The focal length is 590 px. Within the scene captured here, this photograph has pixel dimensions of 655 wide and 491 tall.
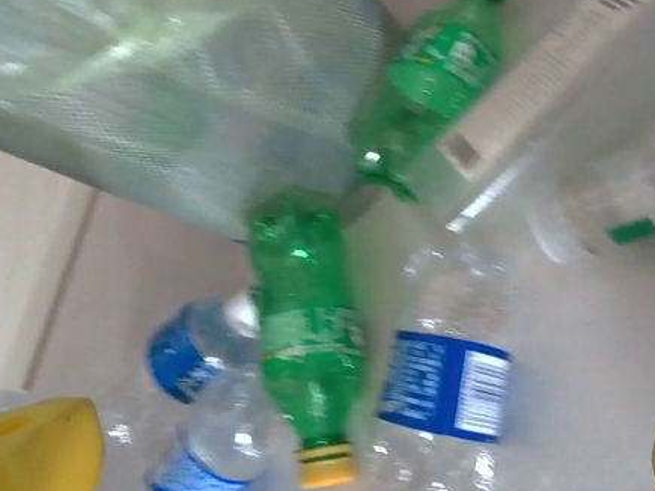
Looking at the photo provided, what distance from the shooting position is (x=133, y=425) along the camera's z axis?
1.433ft

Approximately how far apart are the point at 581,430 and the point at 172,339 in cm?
25.9

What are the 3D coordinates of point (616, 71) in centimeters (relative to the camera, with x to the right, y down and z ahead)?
(13.1, -7.9, 25.5)

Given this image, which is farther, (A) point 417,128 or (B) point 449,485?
(A) point 417,128

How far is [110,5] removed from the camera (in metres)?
0.249

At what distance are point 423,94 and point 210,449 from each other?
23.9 cm

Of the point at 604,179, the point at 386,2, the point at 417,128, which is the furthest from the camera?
the point at 386,2

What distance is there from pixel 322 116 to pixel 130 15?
130mm

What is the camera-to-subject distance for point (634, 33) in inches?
9.75

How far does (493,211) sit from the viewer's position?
288 millimetres

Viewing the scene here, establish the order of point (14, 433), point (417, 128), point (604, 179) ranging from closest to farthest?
point (14, 433), point (604, 179), point (417, 128)

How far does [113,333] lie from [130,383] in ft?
0.648

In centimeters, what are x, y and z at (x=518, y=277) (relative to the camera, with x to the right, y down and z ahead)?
(10.1, 1.7, 30.7)

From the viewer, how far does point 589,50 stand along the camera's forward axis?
0.258 meters

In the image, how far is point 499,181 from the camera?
0.278 metres

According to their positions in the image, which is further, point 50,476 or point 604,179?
point 604,179

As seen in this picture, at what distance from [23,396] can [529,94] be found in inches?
25.98

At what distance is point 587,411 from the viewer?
10.13 inches

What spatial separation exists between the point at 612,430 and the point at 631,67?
0.529 ft

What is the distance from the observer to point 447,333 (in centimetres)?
25.9

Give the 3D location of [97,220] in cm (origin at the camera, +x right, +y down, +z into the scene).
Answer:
(-28.8, -3.2, 76.2)

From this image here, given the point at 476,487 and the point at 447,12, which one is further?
the point at 447,12

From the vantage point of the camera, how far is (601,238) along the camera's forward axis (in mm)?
246
